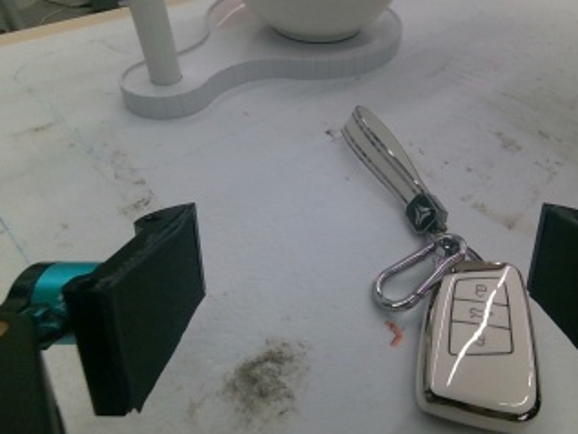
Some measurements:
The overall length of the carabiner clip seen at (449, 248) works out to 46mm.
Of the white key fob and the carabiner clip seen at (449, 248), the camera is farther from the carabiner clip.
